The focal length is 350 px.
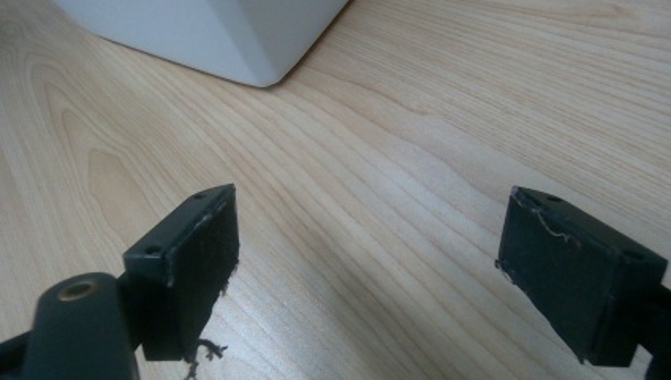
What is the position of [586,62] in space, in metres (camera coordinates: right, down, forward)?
(0.109, -0.055, 0.149)

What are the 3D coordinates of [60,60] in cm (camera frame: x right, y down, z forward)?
(-22.0, -10.3, 27.4)

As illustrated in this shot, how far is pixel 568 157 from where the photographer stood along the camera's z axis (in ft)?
0.43

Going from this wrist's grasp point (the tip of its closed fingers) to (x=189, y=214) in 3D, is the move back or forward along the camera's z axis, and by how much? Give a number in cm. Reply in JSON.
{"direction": "back", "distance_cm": 3.7}

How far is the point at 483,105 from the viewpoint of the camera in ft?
0.50

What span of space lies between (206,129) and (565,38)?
184mm

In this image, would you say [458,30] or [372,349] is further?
[458,30]

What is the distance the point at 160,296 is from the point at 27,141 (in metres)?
0.25

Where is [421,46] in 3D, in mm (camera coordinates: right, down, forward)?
(45, -74, 179)

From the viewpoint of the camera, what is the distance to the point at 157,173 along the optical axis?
7.23 inches

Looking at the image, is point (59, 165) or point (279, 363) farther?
point (59, 165)

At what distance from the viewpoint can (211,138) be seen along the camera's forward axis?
0.19 m

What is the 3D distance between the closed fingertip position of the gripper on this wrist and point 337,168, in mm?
46

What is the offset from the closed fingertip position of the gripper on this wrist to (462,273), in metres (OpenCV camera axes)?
(0.036, 0.023, 0.008)

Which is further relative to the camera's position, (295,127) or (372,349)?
(295,127)

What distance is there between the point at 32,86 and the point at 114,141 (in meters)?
0.13

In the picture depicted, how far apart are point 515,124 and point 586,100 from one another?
0.097 ft

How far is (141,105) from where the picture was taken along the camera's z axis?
0.712 ft

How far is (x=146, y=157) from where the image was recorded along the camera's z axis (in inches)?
7.56

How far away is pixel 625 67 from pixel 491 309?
0.12 metres

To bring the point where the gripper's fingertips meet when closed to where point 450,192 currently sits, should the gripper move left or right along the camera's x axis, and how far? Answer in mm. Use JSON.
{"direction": "right", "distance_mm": 37}

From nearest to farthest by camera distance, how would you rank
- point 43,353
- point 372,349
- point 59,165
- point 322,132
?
point 43,353 < point 372,349 < point 322,132 < point 59,165

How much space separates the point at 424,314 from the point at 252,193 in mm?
91

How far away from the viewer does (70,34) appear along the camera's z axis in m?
0.29

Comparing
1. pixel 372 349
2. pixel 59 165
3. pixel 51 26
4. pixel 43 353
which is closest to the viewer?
pixel 43 353

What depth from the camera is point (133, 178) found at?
7.34 inches

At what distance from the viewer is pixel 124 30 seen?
220 mm
